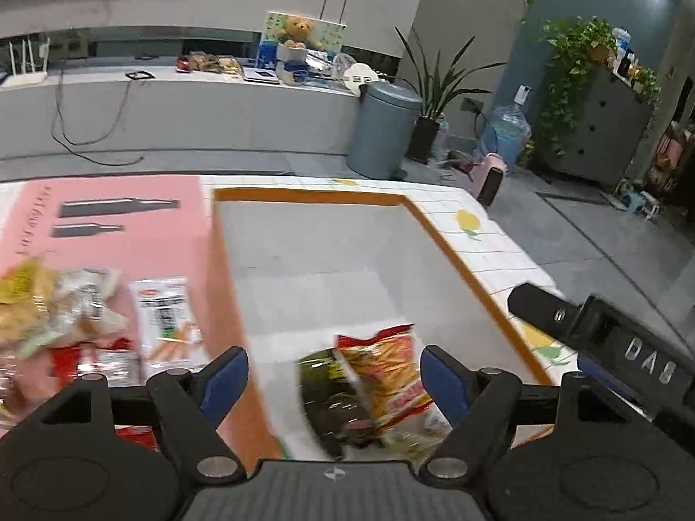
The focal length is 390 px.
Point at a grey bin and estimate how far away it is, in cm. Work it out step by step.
Pixel: (389, 114)
Edges: (356, 121), (409, 141)
Apparent size = sqrt((409 - 356)**2 + (141 - 121)**2) = 57 px
Physical size ~ 23.6 cm
Depth = focal length * physical size / apparent size = 390 * 23.6 / 57 = 161.5 cm
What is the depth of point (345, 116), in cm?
163.6
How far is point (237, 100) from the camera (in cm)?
142.7
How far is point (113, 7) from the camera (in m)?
1.17
